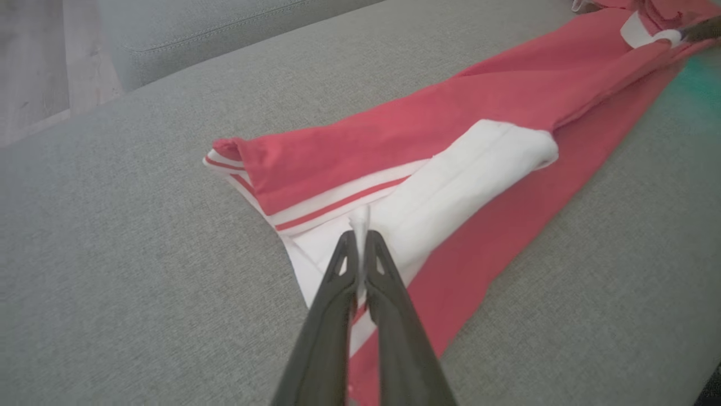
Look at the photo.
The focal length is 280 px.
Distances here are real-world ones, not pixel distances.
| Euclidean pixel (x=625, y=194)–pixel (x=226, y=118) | 31.5 cm |
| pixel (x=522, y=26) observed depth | 29.5 cm |
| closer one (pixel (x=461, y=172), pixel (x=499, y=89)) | pixel (x=461, y=172) |
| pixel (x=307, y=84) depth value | 24.9 cm |
